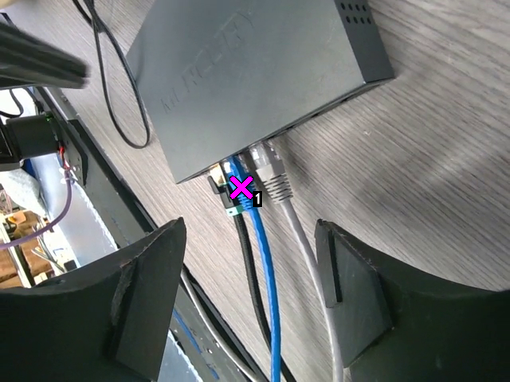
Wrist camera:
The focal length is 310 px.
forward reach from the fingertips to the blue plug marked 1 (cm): 4.0
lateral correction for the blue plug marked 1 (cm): left: 0.7
